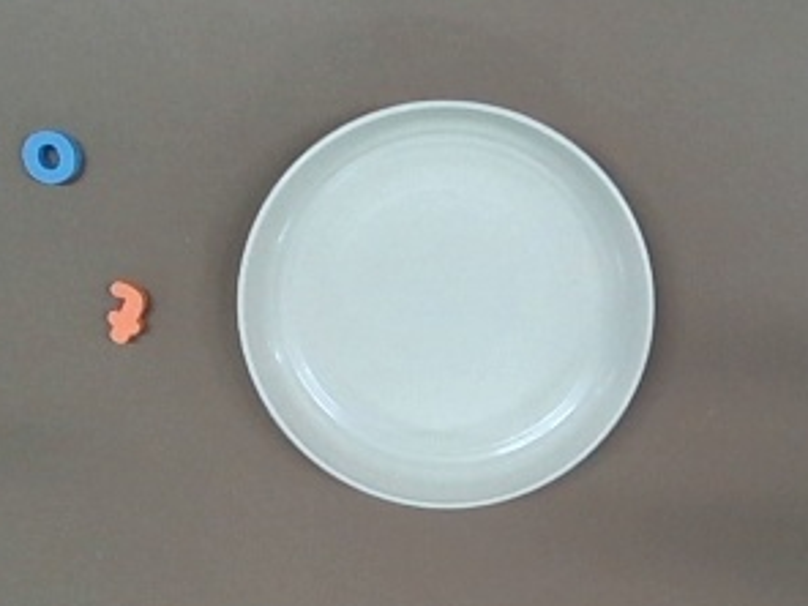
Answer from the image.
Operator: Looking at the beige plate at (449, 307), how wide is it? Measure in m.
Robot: 0.198 m.
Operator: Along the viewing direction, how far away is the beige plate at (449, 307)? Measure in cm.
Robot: 52.5 cm.
